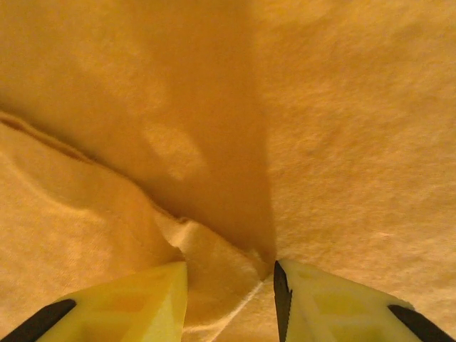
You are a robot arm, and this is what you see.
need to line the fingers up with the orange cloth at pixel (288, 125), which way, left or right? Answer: It's right for the orange cloth at pixel (288, 125).
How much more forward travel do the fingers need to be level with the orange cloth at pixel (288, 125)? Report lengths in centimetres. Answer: Roughly 0.7 cm.
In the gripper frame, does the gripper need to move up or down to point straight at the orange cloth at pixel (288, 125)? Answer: It's up in the gripper's frame.
